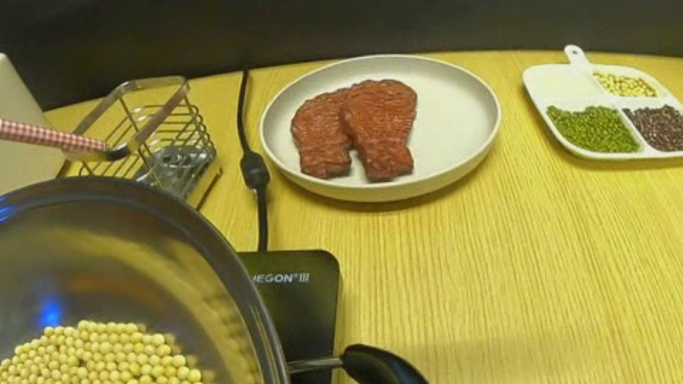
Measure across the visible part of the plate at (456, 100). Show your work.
Actual size ≈ 20.2 cm
Edges: (259, 128), (498, 128)
Size in pixels = 498 − 259 = 239 px
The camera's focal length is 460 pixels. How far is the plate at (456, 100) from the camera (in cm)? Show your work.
Depth = focal length × actual size ÷ size in pixels = 460 × 20.2 ÷ 239 = 38.9 cm
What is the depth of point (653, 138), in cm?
32.1
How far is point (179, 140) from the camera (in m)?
0.379
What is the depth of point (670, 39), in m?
0.407
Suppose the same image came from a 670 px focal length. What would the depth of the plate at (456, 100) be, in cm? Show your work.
Depth = focal length × actual size ÷ size in pixels = 670 × 20.2 ÷ 239 = 56.6 cm
